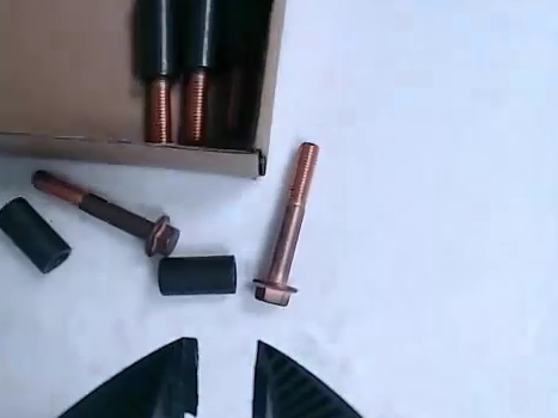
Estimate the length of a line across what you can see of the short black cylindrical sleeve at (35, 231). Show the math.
Real span ≈ 1.7 cm
Opposite edges: (19, 247), (46, 222)
Apparent span = √((46 - 19)² + (247 - 222)²) = 37 px
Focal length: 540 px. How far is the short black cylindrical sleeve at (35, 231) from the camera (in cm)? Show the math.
Depth = focal length × real span / apparent span = 540 × 1.7 / 37 = 24.8 cm
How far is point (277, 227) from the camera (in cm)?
25.5
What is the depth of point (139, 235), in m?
0.251
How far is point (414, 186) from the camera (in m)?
0.251
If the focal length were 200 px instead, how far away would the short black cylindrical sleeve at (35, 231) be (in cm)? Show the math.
Depth = focal length × real span / apparent span = 200 × 1.7 / 37 = 9.2 cm
